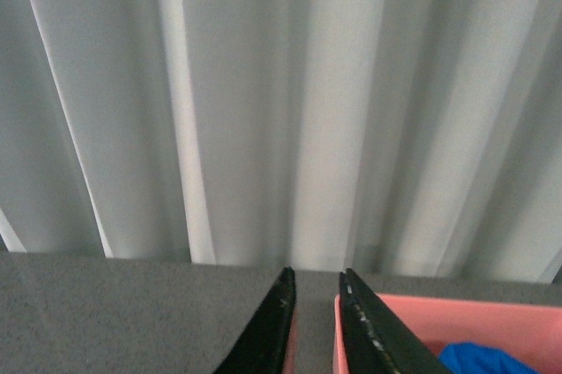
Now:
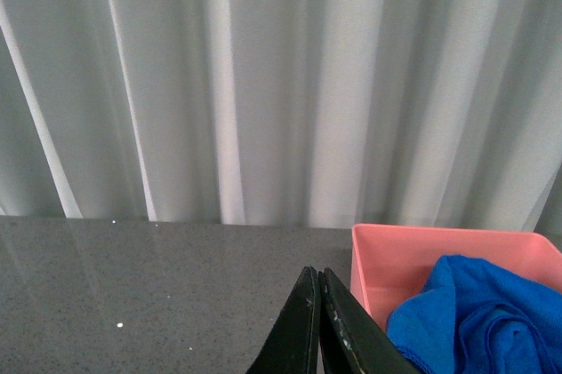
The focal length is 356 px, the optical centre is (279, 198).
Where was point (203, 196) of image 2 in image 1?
[168, 228]
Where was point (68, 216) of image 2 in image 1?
[10, 249]
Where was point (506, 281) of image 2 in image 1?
out of view
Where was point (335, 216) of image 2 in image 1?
[321, 257]
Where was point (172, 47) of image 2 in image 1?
[121, 58]
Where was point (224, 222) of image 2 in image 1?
[192, 260]
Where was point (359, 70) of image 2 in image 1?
[352, 93]
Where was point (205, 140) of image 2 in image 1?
[168, 166]
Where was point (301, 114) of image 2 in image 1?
[282, 140]
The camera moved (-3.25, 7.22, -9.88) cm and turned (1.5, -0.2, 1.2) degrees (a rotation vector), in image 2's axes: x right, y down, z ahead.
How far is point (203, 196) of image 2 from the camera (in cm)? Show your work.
Match in image 1: (168, 228)
Lens distortion: small
With the camera's turn undone = (168, 228) rotated by (-1.5, 0.2, -1.2) degrees = (170, 240)
Parallax in y = 240 − 196 = 44 px
Pixels from centre = 240 − 198 = 42 px
Depth = (focal length × move down − pixels from centre × move ahead) ÷ parallax = (356 × 7.22 − 42 × (-9.88)) ÷ 44 = (2570.32 − (-414.96)) ÷ 44 = 2985.28 ÷ 44 = 67.8 cm
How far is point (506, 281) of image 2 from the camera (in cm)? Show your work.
Match in image 1: out of view, so can't triangulate
Depth ≈ 39.6 cm
